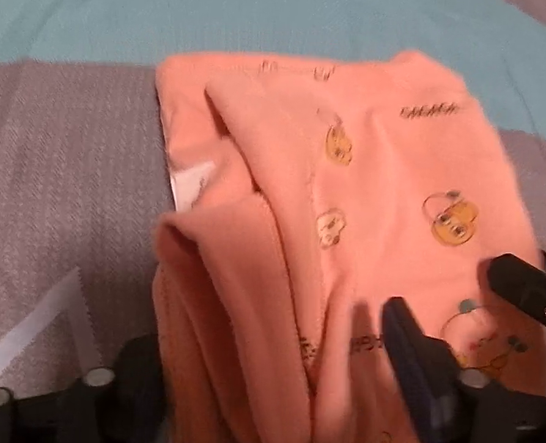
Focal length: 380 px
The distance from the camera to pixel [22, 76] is 16 centimeters.
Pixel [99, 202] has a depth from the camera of 15 centimeters.
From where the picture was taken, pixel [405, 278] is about 15 centimeters away.
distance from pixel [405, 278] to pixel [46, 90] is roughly 19 centimeters
